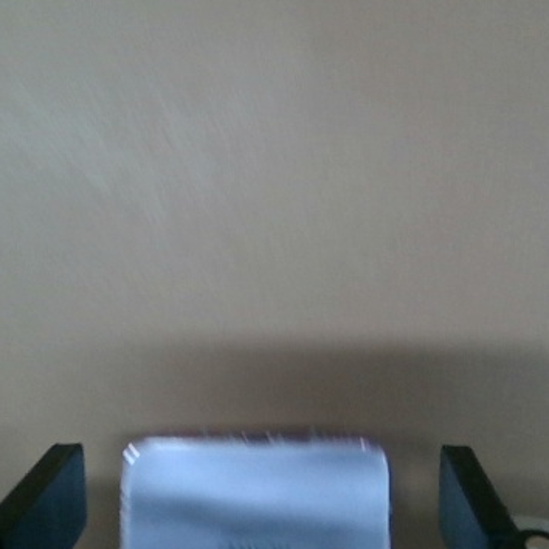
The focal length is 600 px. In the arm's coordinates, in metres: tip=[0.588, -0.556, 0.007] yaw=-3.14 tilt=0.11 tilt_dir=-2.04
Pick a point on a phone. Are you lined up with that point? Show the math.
Phone: at (256, 537)
Where the gripper would land: (263, 458)
Error right in the image: about -0.002 m
Error up in the image: about -0.018 m
Image right, in the arm's axes = (cos(yaw), sin(yaw)) = (cos(-3.14), sin(-3.14)) = (-1.000, -0.002)
Image up, in the arm's axes = (-sin(yaw), cos(yaw)) = (0.002, -1.000)
Move = error right * image right + error up * image up = -0.002 * (-1.000, -0.002) + (-0.018) * (0.002, -1.000) = (0.002, 0.018) m
Target = tip + move = (0.588, -0.556) + (0.002, 0.018) = (0.590, -0.538) m
Length of the move = sqrt(0.002^2 + 0.018^2) = 0.018 m
Lined up (within 0.02 m)? 0.018 < 0.02, so yes
